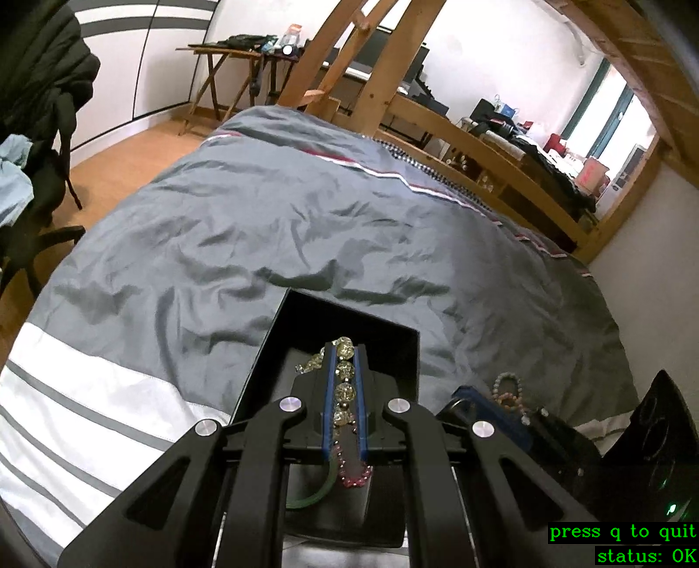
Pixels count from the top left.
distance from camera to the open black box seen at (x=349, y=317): 22 centimeters
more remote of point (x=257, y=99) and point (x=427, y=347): Point (x=257, y=99)
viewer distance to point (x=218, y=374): 19 centimeters
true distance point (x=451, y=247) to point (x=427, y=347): 22 centimeters
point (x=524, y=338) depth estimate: 40 centimeters
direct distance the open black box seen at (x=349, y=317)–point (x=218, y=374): 12 centimeters
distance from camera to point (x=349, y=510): 16 centimeters
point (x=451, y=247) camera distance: 44 centimeters
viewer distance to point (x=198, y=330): 20 centimeters
